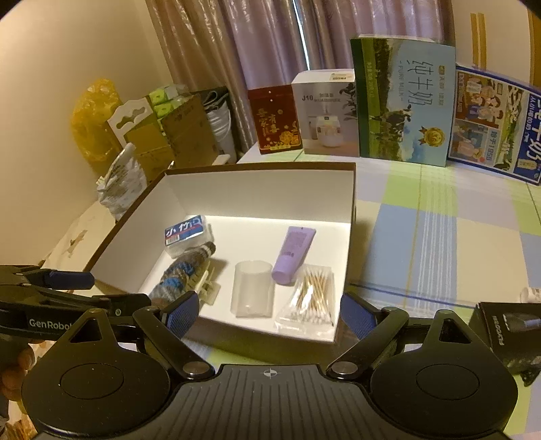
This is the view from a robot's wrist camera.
Tell me how far into the scene the surface at x=176, y=357 sits, measured from the camera. I need it in inches.
The camera is separated from the surface at x=176, y=357 by 2.4 in.
Depth to the tablecloth at x=436, y=237, please. I need it in inches.
The depth of the tablecloth at x=436, y=237 is 13.4 in.
what depth is the surface at x=346, y=95 at
I need it in inches.
Judging by eye, the surface at x=346, y=95 is 17.0 in from the camera.
Which is the more distant of the surface at x=265, y=127 and the surface at x=114, y=261?
As for the surface at x=265, y=127 and the surface at x=114, y=261, the farther away is the surface at x=265, y=127.
how about the surface at x=363, y=153, is it farther than 10 in from the camera
yes
Of the surface at x=339, y=50 and the surface at x=251, y=278, which is a longer way from the camera?
For the surface at x=339, y=50 versus the surface at x=251, y=278, the deeper object is the surface at x=339, y=50.
